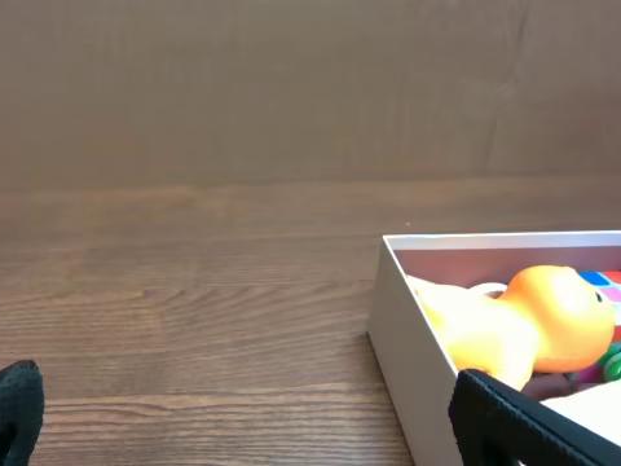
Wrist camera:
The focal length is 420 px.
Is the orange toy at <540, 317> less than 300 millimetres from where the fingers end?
yes
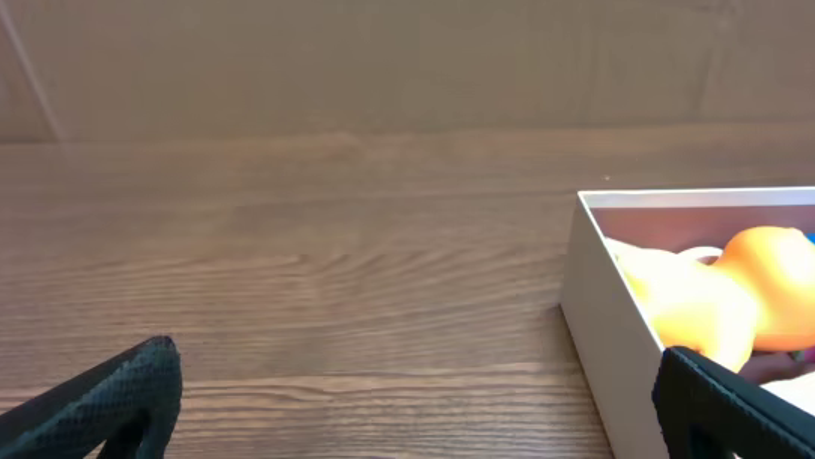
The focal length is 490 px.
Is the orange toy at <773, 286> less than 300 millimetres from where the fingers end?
yes
